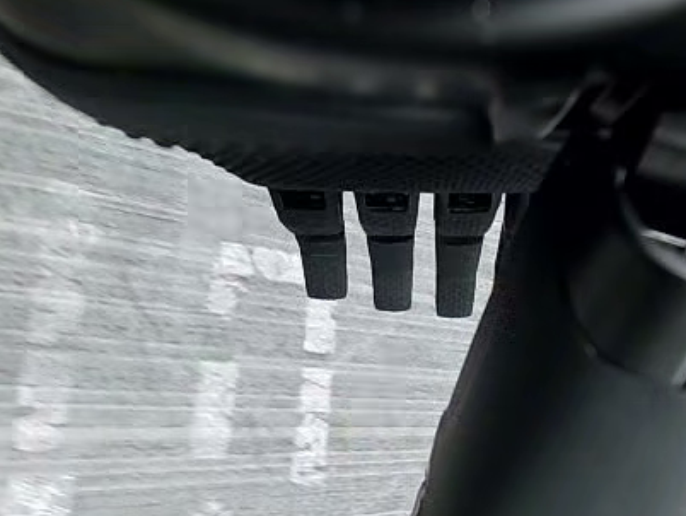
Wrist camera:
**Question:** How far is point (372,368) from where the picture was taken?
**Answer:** Around 66.8cm

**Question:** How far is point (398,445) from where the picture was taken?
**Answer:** Around 65.6cm

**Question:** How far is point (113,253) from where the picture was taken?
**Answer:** Around 57.2cm

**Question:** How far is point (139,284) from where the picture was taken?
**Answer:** Around 57.4cm

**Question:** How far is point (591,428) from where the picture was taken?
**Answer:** Around 4.7cm

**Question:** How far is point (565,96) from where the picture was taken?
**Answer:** Around 4.8cm

